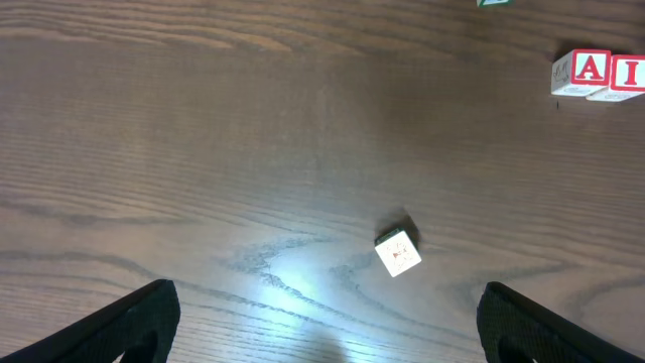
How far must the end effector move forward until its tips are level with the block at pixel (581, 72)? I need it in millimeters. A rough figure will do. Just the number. 212
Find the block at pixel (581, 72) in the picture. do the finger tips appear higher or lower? lower
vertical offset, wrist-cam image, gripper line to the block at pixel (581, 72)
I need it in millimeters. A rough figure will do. 36 up
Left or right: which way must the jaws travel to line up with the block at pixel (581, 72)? right
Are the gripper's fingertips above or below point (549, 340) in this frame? above
